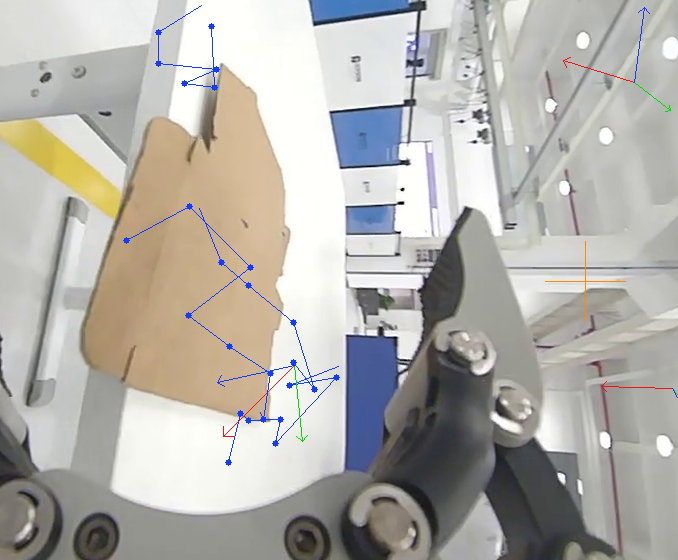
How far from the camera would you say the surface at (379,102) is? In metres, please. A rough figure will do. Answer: 5.38 m.
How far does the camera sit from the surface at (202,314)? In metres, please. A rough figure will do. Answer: 0.21 m.
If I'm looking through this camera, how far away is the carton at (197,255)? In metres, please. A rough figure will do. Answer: 0.20 m.
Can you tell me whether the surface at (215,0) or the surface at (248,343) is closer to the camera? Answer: The surface at (215,0).
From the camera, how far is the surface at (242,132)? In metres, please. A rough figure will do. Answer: 0.26 m.
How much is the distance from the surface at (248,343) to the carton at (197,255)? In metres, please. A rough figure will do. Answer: 0.10 m.
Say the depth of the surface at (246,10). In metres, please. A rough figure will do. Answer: 0.29 m.
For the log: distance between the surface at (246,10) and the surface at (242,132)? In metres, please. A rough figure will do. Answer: 0.09 m.
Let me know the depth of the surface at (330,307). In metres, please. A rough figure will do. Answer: 0.84 m.
